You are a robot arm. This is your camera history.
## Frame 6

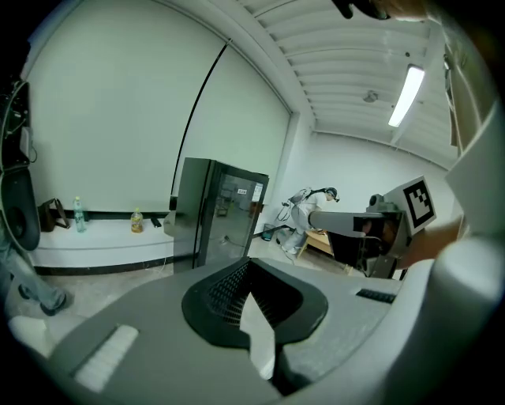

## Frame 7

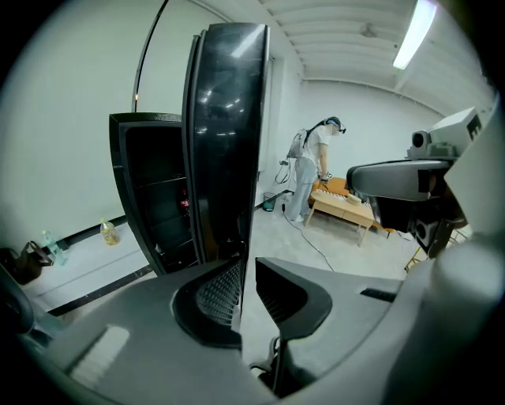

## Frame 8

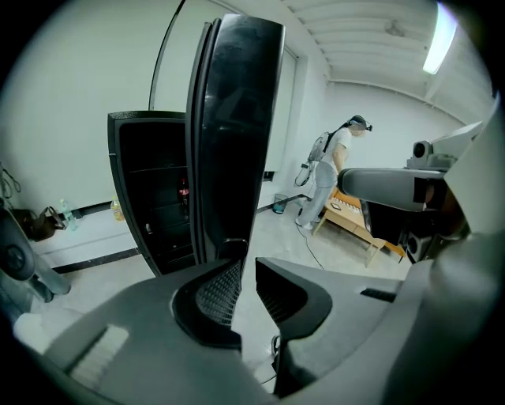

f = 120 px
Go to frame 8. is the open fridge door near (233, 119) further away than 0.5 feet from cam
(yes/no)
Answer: No
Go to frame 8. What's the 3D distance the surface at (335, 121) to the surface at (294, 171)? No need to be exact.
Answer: Around 5 feet
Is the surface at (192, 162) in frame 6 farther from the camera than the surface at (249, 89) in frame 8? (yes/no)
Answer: Yes
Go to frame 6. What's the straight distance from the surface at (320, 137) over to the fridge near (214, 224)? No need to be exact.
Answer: Around 11 feet
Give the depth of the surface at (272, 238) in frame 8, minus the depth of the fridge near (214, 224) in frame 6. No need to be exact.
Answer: 3 feet
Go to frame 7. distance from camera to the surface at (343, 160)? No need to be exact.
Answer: Around 7 feet
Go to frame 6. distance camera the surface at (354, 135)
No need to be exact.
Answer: Around 7 feet
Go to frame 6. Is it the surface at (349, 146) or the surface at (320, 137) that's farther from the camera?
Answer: The surface at (320, 137)
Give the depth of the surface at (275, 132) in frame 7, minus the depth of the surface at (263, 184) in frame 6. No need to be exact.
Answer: 3 feet
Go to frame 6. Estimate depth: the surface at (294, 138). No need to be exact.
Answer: Around 7 feet
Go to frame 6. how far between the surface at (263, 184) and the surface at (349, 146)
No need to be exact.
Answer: Around 10 feet
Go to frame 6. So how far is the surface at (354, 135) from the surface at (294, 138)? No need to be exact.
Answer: Around 5 feet
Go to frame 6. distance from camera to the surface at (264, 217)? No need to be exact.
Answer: Around 7 feet
